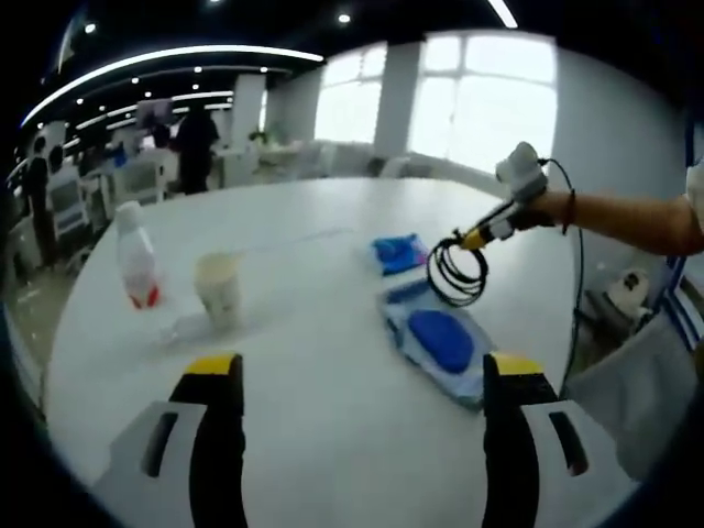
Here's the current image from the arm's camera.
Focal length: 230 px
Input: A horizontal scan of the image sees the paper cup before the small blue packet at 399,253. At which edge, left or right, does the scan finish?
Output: right
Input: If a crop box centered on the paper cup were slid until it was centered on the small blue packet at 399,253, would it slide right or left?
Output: right
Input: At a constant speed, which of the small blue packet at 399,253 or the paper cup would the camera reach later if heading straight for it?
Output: the small blue packet
